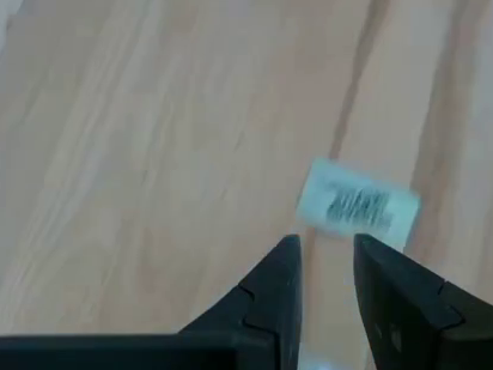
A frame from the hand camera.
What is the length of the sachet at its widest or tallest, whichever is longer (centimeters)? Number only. 6.1
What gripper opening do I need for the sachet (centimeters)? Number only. 3.2
